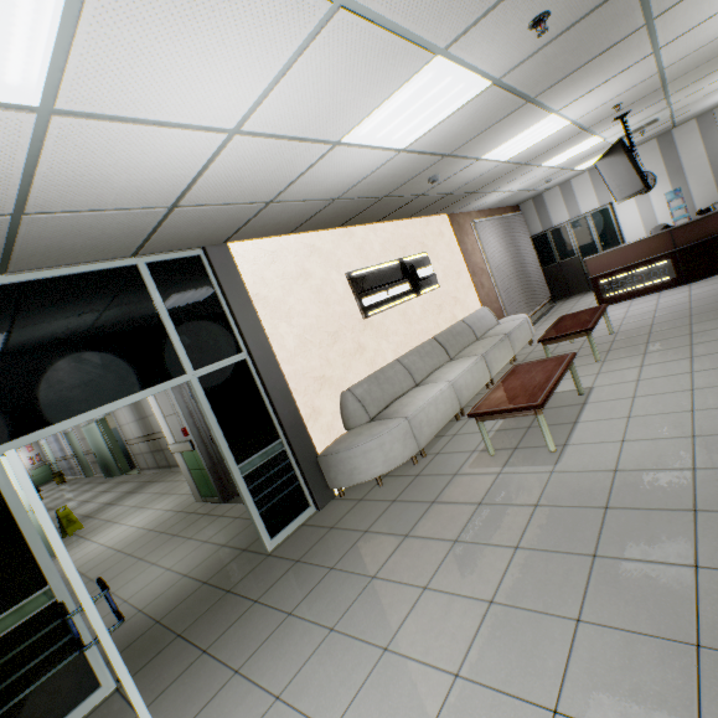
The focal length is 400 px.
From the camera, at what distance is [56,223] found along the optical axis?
270 cm

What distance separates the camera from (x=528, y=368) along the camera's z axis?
195 inches

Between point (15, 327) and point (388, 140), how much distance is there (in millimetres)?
3475

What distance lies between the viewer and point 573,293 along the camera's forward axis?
1193 cm

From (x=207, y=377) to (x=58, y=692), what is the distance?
8.61 feet

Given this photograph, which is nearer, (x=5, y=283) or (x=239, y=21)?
(x=239, y=21)

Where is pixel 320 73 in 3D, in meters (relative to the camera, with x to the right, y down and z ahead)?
(-0.22, -1.63, 2.25)

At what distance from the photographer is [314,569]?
3.56 meters

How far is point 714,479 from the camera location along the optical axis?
269 cm

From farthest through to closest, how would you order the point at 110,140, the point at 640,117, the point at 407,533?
the point at 640,117
the point at 407,533
the point at 110,140

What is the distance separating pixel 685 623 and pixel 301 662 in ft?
7.12

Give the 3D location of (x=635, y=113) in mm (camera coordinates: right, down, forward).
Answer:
(4538, -4031, 6450)

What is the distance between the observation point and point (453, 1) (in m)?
2.10

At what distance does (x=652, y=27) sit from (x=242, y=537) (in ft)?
21.7

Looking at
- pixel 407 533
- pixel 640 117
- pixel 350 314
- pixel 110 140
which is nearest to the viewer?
pixel 110 140

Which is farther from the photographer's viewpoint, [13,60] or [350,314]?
[350,314]

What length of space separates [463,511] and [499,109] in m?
3.85

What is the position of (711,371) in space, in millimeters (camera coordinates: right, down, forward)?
(3711, 127, 4162)

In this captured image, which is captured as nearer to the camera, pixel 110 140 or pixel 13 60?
pixel 13 60

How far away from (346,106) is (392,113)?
539 mm

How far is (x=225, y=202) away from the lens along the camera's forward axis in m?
3.46

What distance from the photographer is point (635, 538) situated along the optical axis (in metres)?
2.48

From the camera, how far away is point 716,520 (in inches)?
93.5
